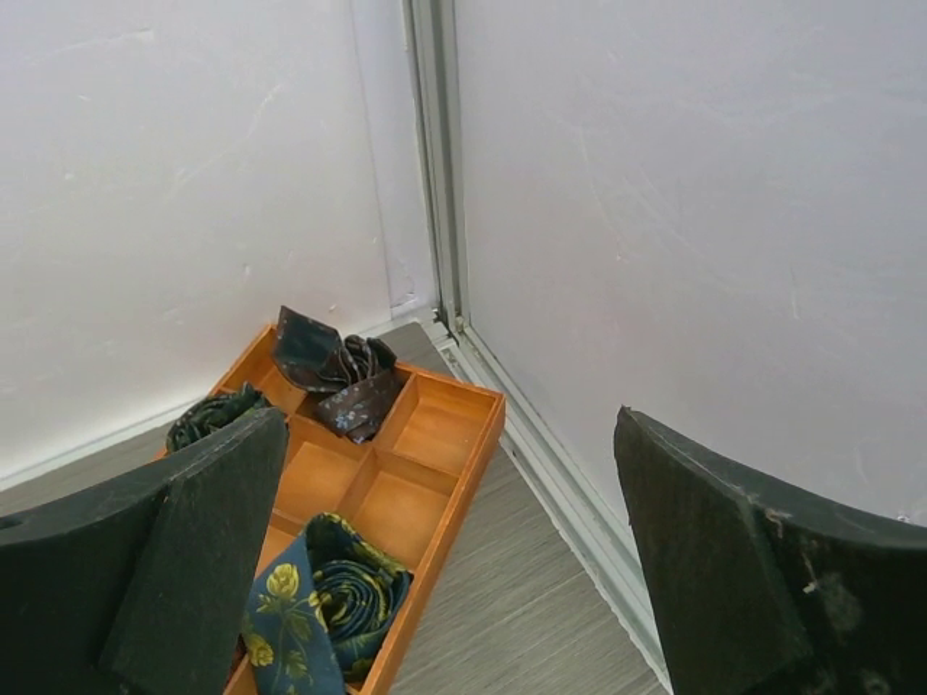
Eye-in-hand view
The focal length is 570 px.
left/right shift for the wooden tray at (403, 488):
4.4 centimeters to the left.
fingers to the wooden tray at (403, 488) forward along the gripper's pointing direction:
14.7 centimeters.
